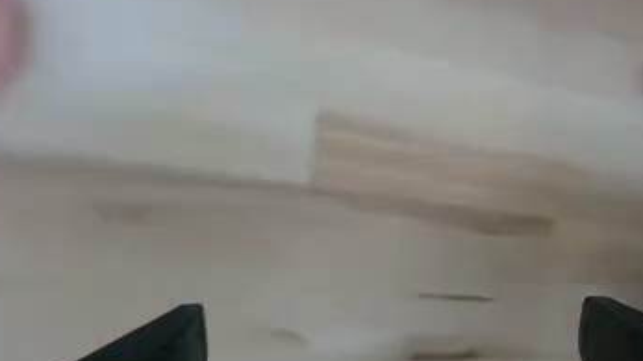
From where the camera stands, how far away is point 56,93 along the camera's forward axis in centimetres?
15.7

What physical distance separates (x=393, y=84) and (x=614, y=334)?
0.350ft

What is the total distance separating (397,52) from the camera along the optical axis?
0.181 metres

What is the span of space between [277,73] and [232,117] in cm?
1.8

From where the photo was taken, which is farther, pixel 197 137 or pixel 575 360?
pixel 575 360

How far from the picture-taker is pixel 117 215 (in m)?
0.164

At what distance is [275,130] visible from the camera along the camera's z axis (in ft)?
0.567

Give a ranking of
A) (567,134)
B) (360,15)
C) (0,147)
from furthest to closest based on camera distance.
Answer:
(567,134)
(360,15)
(0,147)

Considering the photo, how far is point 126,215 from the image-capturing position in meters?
0.165

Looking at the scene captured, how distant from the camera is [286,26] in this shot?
0.170 meters

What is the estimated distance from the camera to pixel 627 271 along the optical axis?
216 mm

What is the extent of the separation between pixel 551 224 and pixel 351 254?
0.073 metres

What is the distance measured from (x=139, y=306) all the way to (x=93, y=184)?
36mm

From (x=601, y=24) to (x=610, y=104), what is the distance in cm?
2.7

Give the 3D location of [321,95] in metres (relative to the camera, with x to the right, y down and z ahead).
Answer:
(0.000, -0.024, 0.176)

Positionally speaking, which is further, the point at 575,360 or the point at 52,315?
the point at 575,360

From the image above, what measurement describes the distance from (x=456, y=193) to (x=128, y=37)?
0.107 m

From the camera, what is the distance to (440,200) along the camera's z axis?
7.51 inches

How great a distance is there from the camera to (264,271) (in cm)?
17.7

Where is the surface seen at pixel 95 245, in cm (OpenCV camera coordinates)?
(-6.1, 1.8, 16.4)

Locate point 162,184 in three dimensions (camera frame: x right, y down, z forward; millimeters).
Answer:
(-44, 1, 166)

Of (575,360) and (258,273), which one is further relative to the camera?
(575,360)

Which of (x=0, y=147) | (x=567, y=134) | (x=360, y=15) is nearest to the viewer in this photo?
(x=0, y=147)
